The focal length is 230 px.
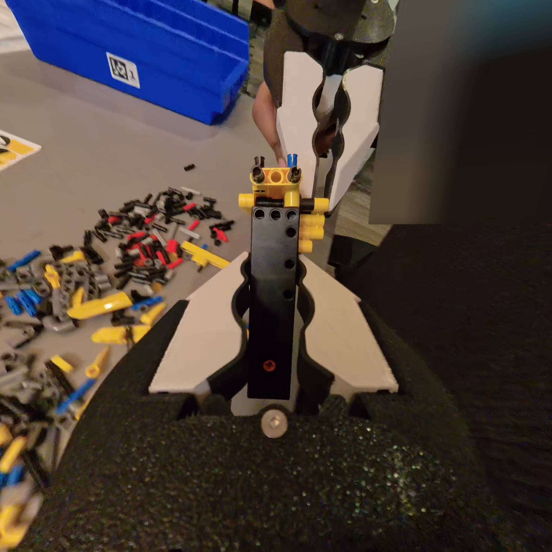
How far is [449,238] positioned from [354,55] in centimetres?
14.9

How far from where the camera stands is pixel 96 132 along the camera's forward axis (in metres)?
0.301

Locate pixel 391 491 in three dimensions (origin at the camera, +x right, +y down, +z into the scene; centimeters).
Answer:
(2.1, 4.0, 4.3)

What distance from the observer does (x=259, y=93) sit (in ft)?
0.568

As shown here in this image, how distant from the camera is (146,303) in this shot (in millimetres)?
198

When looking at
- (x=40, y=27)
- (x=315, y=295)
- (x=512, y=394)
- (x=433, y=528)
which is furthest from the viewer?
(x=40, y=27)

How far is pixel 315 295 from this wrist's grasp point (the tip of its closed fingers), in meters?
0.062

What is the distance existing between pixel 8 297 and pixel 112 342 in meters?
0.080

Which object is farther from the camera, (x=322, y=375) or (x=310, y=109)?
(x=310, y=109)

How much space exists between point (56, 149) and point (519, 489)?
18.54 inches

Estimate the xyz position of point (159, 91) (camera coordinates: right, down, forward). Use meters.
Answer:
(-0.179, -0.285, 0.357)

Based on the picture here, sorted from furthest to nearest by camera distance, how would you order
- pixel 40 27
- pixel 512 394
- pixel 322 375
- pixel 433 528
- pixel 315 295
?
pixel 40 27, pixel 512 394, pixel 315 295, pixel 322 375, pixel 433 528

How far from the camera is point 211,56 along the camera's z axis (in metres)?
0.310

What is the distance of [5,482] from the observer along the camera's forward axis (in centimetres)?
12.6

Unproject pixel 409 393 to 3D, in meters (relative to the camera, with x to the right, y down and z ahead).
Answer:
(0.036, 0.032, 0.062)

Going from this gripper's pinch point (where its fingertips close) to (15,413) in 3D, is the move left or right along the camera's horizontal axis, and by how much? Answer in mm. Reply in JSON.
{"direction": "left", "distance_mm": 156}

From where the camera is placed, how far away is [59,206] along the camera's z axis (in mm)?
229

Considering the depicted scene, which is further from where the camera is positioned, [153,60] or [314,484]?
[153,60]

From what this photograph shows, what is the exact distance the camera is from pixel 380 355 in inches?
2.83

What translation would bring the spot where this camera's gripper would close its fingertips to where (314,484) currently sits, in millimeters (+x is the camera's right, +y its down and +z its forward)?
(7, 53, -109)

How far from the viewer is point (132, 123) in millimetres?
333

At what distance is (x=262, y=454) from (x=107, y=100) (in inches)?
19.29

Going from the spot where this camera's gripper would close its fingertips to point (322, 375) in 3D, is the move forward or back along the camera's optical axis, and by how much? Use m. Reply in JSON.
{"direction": "back", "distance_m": 0.084}

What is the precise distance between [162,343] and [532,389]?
0.185 meters

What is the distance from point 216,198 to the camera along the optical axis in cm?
30.2

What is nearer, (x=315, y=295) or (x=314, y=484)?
(x=314, y=484)

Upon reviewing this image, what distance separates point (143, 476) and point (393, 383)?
0.202 feet
